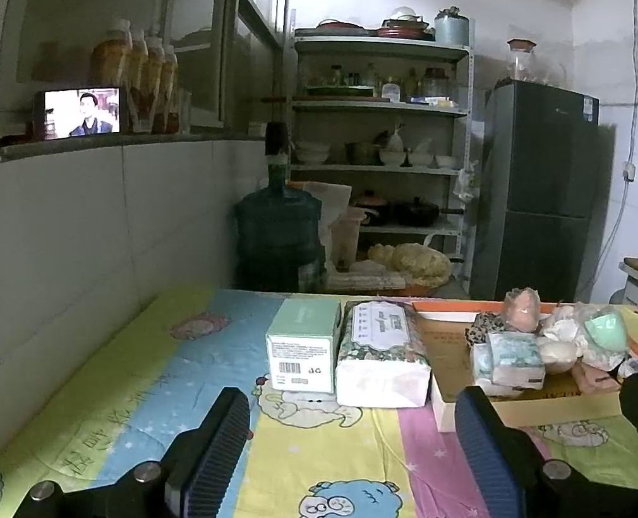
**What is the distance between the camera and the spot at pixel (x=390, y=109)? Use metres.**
Estimated at 2.028 metres.

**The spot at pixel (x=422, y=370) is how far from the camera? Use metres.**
Somewhere near 0.326 metres.

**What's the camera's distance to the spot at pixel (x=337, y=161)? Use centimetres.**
About 218.0 centimetres.

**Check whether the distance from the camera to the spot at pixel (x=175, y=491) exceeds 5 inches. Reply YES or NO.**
NO

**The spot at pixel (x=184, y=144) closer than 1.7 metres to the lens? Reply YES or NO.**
YES

